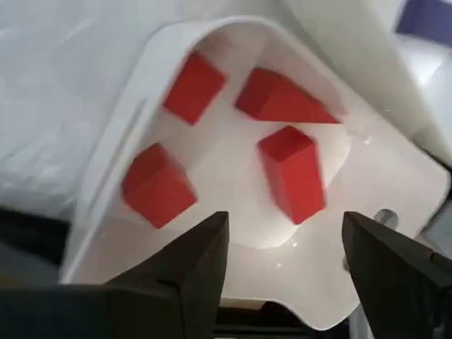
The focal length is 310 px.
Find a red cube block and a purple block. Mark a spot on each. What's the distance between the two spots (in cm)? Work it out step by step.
Red cube block: at (286, 149), depth ~ 19.5 cm
Purple block: at (437, 22), depth ~ 20.9 cm
Offset across the image ~ 13.9 cm
Depth offset = 20.9 - 19.5 = 1.4 cm
Total distance = sqrt(offset across the image**2 + depth offset**2) = sqrt(13.9**2 + 1.4**2) = 14.0 cm
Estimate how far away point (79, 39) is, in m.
0.143
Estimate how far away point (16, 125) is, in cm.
15.0
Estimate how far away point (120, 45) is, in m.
0.151
